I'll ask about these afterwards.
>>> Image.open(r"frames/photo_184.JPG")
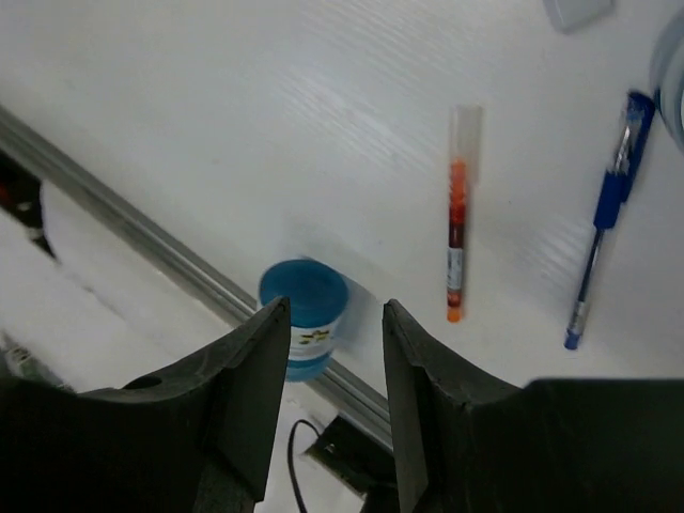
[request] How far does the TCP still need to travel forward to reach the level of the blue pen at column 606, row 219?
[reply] roughly 2.6 in
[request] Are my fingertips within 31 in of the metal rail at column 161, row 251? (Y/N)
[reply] Y
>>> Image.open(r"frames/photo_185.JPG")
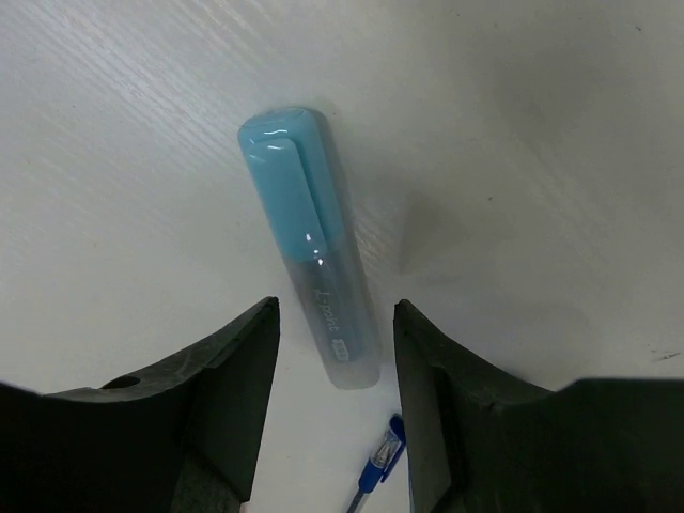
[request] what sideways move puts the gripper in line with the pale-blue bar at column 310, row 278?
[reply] left 0.3 in
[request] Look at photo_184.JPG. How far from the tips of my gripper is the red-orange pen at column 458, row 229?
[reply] roughly 5.0 in
